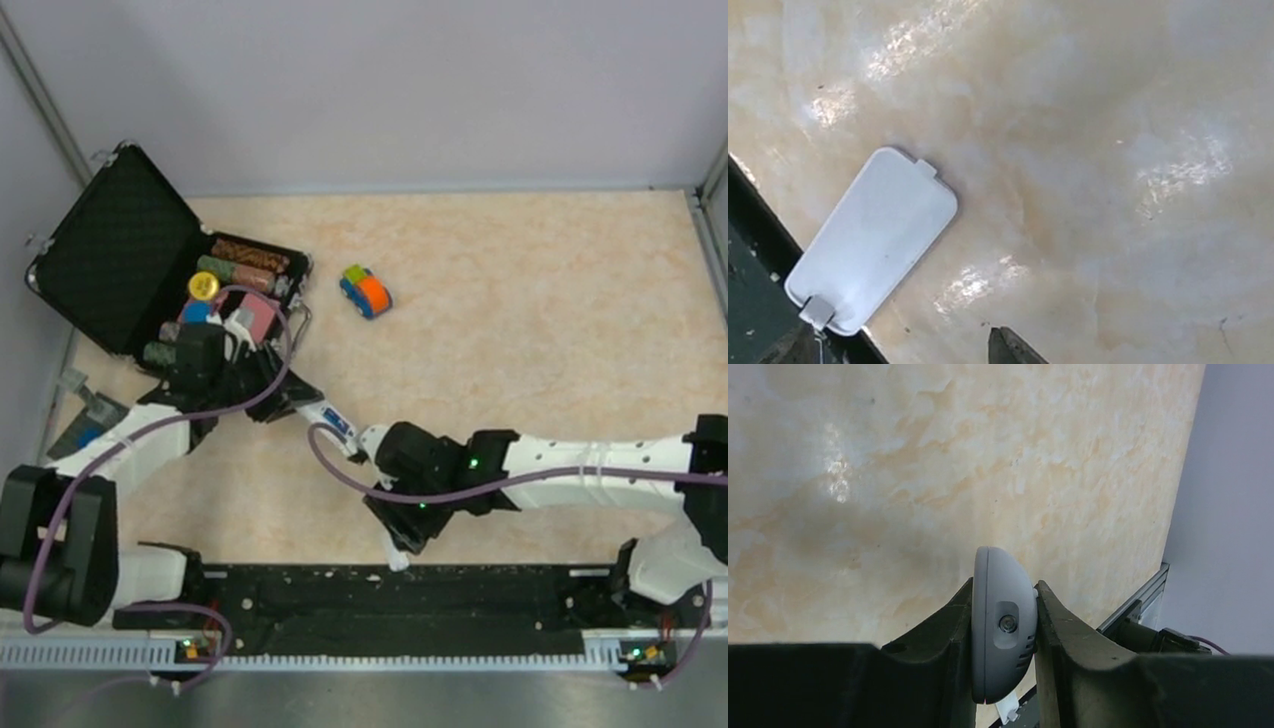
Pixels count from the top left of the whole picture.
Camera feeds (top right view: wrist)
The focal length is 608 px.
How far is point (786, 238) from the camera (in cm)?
18.6
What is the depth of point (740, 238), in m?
0.186
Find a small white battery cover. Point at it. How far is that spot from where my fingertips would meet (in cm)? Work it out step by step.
Where the fingertips would meet: pixel (901, 339), depth ≈ 14.9 cm
Small white battery cover: pixel (872, 241), depth ≈ 17.4 cm
Forward = object depth − fingertip depth = 17.4 − 14.9 = 2.5 cm
Right of the fingertips ≈ -0.9 cm
Down from the fingertips ≈ -2.5 cm
Distance = √(forward² + right² + down²) = √(2.5² + (-0.9)² + (-2.5)²) = 3.6 cm
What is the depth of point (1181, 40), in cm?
13.8
